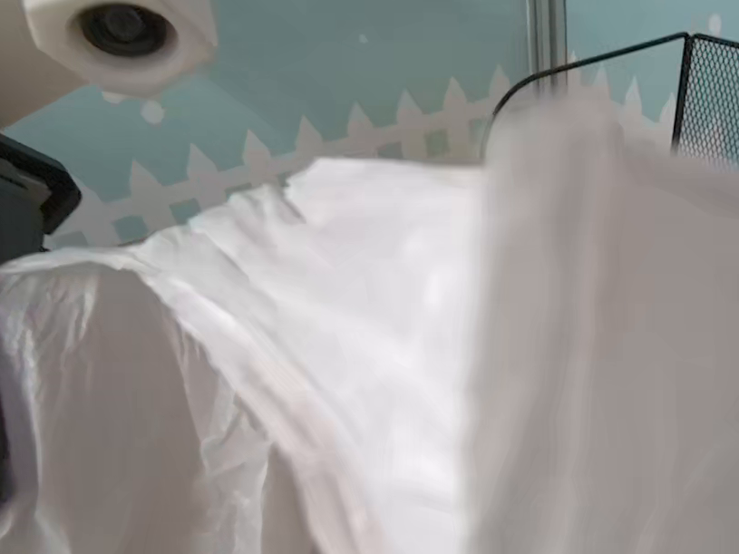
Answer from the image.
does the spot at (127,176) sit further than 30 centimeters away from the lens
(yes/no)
Yes.
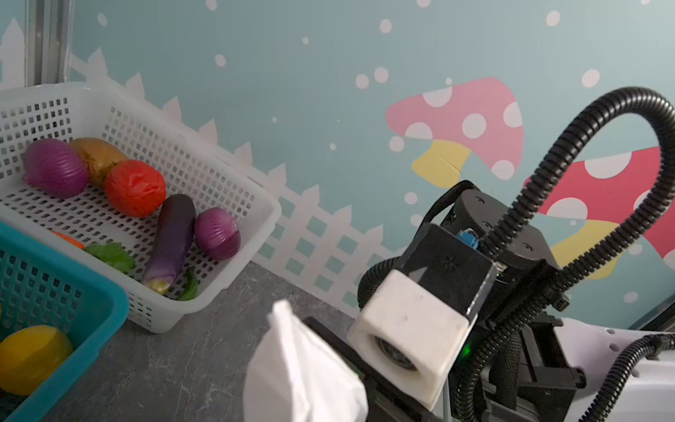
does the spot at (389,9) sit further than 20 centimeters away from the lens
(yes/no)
Yes.
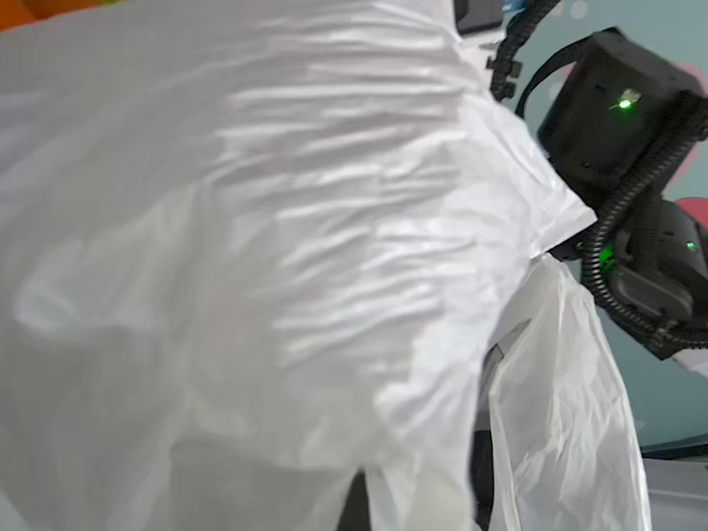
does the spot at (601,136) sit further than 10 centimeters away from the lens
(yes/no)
Yes.
